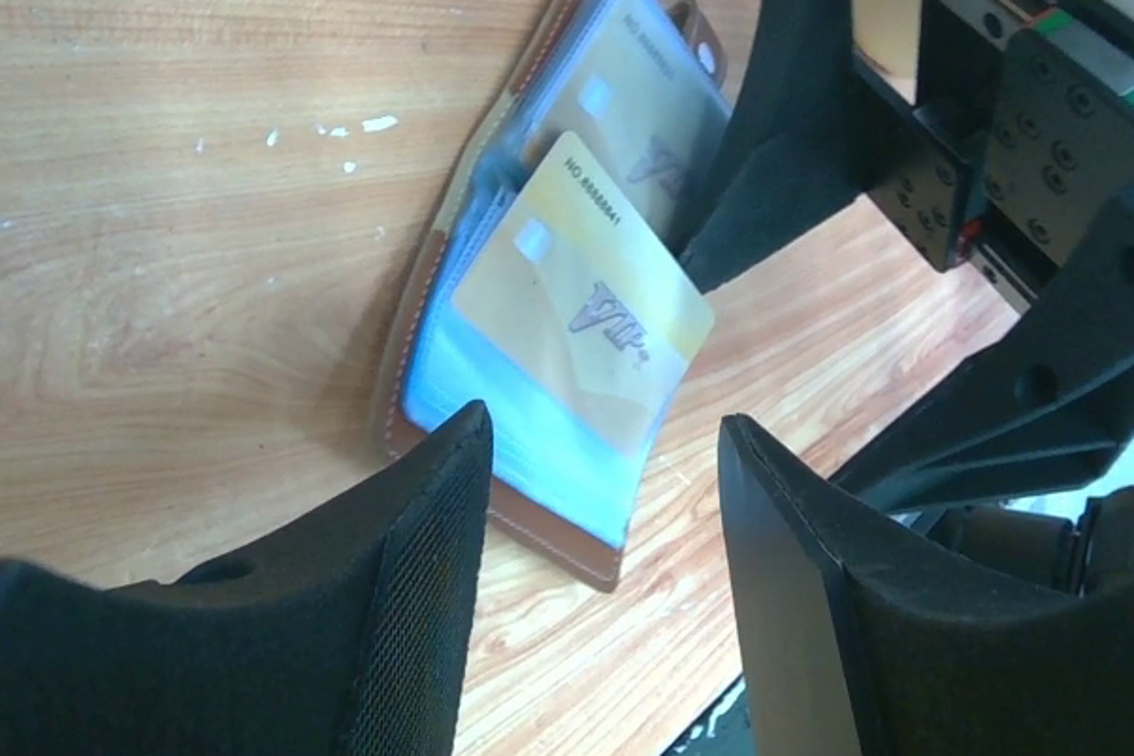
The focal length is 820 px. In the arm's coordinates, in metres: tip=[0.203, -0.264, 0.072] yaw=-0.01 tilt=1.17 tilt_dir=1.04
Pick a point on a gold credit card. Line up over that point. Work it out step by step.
Gold credit card: at (579, 296)
Spot straight below the gripper: (401, 412)
Offset right in the picture: about 0.040 m
Offset up in the picture: about 0.030 m
Picture right, in the arm's axes = (cos(yaw), sin(yaw)) = (cos(-0.01), sin(-0.01)) = (1.000, -0.010)
Picture up, in the arm's axes = (-sin(yaw), cos(yaw)) = (0.010, 1.000)
Move = offset right * picture right + offset up * picture up = 0.040 * (1.000, -0.010) + 0.030 * (0.010, 1.000) = (0.040, 0.030) m
Goal = tip + move = (0.203, -0.264) + (0.040, 0.030) = (0.243, -0.234) m
Distance to move = sqrt(0.040^2 + 0.030^2) = 0.050 m
Already lined up (within 0.02 m)? 0.050 >= 0.02, so no
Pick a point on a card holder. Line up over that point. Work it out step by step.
Card holder: at (496, 155)
Spot straight below the gripper: (401, 412)
Offset right in the picture: about 0.017 m
Offset up in the picture: about 0.064 m
Picture right, in the arm's axes = (cos(yaw), sin(yaw)) = (cos(-0.01), sin(-0.01)) = (1.000, -0.010)
Picture up, in the arm's axes = (-sin(yaw), cos(yaw)) = (0.010, 1.000)
Move = offset right * picture right + offset up * picture up = 0.017 * (1.000, -0.010) + 0.064 * (0.010, 1.000) = (0.018, 0.064) m
Goal = tip + move = (0.203, -0.264) + (0.018, 0.064) = (0.221, -0.200) m
Distance to move = sqrt(0.018^2 + 0.064^2) = 0.066 m
Already lined up (within 0.02 m)? 0.066 >= 0.02, so no
